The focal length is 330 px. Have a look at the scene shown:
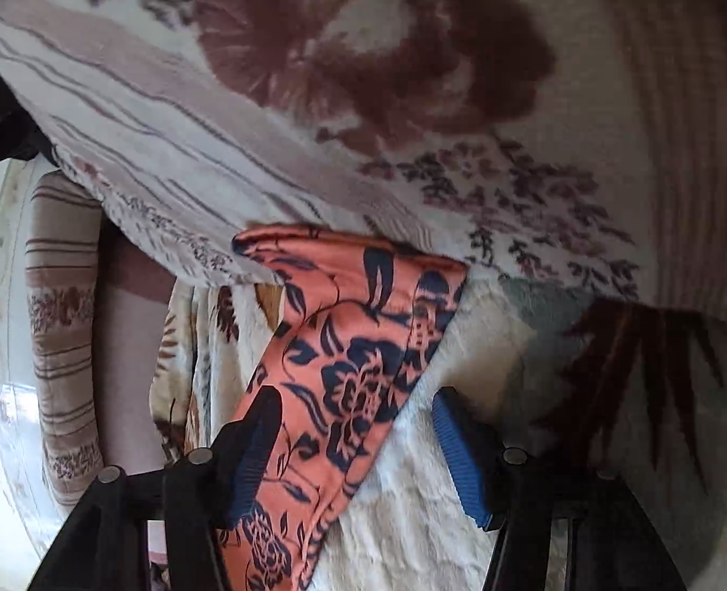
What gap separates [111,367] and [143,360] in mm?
108

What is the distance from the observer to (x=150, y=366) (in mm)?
419

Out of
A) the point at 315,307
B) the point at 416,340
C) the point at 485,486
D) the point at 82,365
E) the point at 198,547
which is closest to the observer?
the point at 198,547

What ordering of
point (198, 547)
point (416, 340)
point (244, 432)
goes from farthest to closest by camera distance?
1. point (416, 340)
2. point (244, 432)
3. point (198, 547)

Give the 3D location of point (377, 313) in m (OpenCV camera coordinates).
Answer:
(0.005, 0.007, 0.125)

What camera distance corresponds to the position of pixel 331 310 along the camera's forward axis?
13.7 centimetres

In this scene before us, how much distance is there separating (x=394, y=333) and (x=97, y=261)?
0.59 metres

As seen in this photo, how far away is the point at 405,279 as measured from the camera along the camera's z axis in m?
0.12

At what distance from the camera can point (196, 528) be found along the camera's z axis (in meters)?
0.05

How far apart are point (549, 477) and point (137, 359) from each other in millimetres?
539

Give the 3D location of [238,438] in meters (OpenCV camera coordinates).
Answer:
(-0.037, 0.042, 0.086)

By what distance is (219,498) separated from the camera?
2.54 inches

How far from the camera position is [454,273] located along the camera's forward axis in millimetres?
106

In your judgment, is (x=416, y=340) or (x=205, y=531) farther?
(x=416, y=340)

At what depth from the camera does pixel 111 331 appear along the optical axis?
1.460ft

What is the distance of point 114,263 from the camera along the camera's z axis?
448 millimetres

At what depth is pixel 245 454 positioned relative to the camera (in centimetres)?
8.1

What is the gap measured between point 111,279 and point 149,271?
0.08m

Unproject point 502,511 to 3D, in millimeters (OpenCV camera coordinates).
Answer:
(34, 51, 62)

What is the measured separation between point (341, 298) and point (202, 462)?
83 millimetres

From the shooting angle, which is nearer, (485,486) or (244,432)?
(485,486)

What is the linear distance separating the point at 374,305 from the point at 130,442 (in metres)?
0.61
